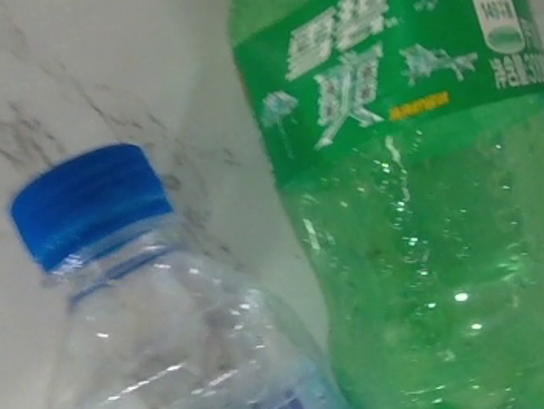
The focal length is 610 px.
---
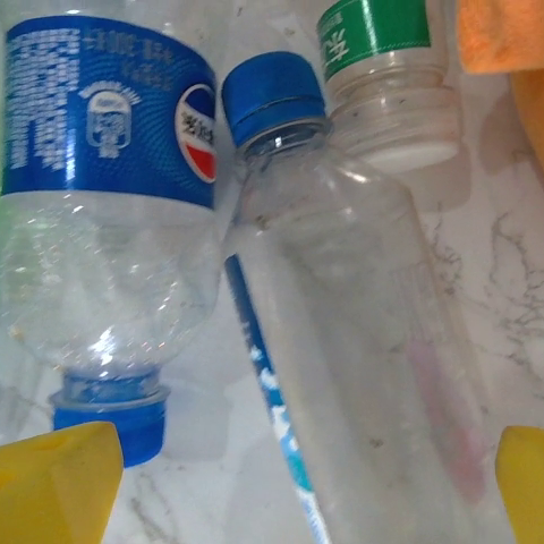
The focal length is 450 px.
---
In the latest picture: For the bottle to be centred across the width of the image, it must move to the right.
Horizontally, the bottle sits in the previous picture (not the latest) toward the right.
